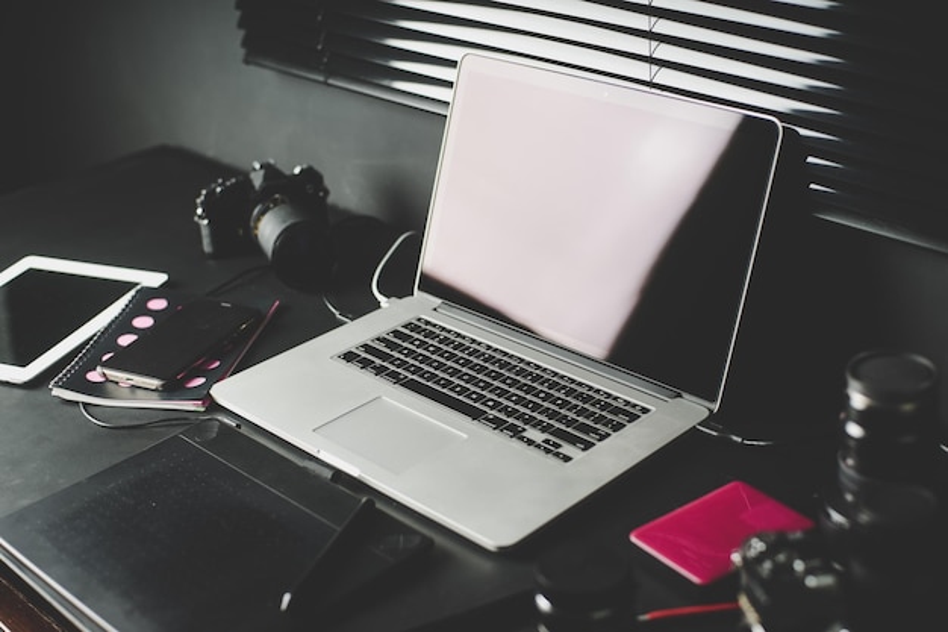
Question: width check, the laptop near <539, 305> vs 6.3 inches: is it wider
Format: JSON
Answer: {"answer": true}

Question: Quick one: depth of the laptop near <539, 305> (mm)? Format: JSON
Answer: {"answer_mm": 1609}

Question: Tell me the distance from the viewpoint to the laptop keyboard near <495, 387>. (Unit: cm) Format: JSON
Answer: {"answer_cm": 155.0}

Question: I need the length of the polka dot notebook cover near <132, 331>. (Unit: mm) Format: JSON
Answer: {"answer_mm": 198}

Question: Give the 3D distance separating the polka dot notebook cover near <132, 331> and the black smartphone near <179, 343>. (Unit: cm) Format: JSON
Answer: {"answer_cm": 7.9}

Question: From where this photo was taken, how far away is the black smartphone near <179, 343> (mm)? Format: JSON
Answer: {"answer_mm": 1638}

